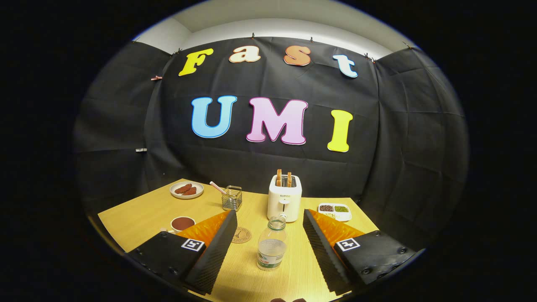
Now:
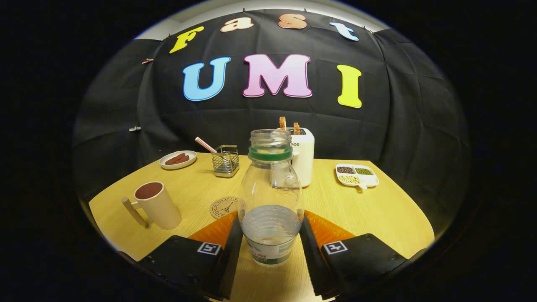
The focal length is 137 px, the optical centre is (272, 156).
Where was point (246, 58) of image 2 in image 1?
[251, 100]
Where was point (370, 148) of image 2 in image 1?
[353, 185]
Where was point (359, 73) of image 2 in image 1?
[350, 117]
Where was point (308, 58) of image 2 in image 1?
[306, 105]
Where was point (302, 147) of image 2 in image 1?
[292, 197]
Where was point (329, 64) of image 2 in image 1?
[324, 109]
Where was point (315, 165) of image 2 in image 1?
[302, 205]
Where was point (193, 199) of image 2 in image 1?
hidden
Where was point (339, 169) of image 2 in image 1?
[321, 207]
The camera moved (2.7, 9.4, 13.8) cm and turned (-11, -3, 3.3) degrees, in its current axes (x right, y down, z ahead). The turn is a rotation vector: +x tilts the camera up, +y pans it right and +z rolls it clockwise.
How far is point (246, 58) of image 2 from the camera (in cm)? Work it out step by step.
In image 1: (251, 100)
Lens distortion: too large to triangulate
Estimated depth ≈ 54.6 cm
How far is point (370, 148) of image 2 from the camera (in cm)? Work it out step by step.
In image 1: (353, 185)
Lens distortion: too large to triangulate
Estimated depth ≈ 67.2 cm
